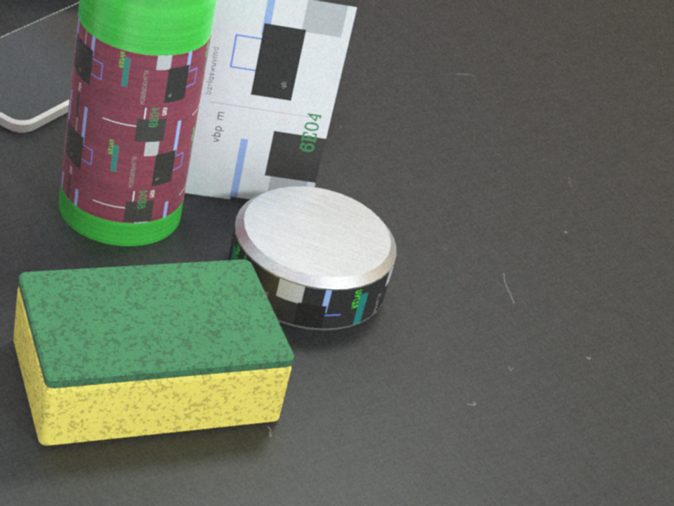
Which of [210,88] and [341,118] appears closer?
[210,88]

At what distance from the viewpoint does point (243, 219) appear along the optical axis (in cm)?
70.0

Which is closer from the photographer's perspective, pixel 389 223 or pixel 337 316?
pixel 337 316

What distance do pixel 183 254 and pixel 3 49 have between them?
206mm

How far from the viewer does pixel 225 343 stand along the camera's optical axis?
612mm

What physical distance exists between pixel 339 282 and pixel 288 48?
0.13 m

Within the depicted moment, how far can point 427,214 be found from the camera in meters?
0.80

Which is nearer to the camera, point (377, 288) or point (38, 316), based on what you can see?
point (38, 316)

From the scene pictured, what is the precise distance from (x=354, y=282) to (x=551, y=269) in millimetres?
153

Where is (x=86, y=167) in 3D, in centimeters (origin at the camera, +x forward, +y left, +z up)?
(69.6, 12.7, 4.3)

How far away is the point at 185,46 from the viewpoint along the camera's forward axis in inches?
25.90

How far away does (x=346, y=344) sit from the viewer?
693 mm

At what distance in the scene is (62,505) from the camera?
1.879ft

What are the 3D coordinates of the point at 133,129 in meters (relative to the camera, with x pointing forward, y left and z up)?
(0.676, 0.101, 0.061)

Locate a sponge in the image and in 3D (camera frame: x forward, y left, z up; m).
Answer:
(148,350), at (0.598, 0.082, -0.042)

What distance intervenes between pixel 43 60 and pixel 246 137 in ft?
0.54

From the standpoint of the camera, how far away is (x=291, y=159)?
2.483 feet

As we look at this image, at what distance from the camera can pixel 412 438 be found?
64.8cm
